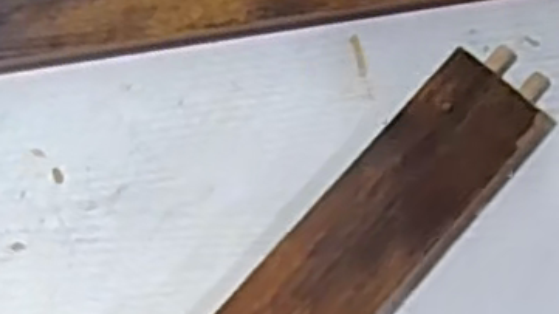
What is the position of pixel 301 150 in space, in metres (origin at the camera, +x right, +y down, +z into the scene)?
(0.010, -0.003, 0.477)

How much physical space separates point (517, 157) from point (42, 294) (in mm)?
226

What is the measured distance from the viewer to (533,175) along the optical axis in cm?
47.3

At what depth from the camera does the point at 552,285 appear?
0.460 meters

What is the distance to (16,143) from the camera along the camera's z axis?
18.68 inches

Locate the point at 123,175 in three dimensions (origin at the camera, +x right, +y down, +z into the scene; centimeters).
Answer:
(-7.4, 0.9, 47.0)

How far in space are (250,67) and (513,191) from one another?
0.137m

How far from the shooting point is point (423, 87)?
0.468m

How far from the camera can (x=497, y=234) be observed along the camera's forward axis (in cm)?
46.7

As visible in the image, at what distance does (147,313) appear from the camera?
45.4cm

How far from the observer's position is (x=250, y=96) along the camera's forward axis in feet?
1.580

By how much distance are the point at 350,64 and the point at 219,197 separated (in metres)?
0.092

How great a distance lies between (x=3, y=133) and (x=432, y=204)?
0.670 feet

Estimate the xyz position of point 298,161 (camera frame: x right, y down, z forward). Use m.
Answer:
(0.009, 0.002, 0.476)

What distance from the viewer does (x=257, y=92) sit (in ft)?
1.581

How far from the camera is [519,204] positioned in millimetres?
470

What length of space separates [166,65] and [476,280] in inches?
6.99

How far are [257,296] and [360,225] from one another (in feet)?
0.181
